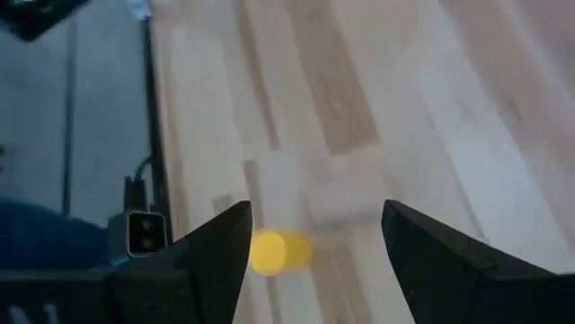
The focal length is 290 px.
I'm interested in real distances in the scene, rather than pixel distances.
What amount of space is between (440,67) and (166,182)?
29.3 centimetres

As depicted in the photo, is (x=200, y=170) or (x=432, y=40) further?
(x=200, y=170)

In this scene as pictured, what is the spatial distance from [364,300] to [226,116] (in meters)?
0.219

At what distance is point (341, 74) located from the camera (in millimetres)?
275

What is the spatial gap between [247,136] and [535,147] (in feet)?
0.781

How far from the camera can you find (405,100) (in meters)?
0.247

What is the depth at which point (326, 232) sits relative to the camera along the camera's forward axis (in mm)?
247

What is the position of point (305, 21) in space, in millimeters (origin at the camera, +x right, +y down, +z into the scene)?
(16, -151, 303)

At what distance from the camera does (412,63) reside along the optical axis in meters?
0.252

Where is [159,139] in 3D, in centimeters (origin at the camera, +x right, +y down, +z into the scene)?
(-15.3, -3.1, 34.1)

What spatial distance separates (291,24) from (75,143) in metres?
1.918

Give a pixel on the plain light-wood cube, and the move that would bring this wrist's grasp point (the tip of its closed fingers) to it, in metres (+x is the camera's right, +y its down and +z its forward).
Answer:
(341, 200), offset (0.034, 0.011, 0.139)

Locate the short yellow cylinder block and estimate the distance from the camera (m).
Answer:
(280,250), 0.196 m

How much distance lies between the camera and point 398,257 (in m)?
0.092

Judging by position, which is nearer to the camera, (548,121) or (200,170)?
(548,121)

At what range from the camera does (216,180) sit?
0.980 feet

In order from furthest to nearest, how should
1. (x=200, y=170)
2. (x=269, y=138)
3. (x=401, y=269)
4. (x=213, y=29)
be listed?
(x=213, y=29)
(x=200, y=170)
(x=269, y=138)
(x=401, y=269)

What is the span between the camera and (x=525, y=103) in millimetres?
214

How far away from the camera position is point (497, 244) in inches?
7.94
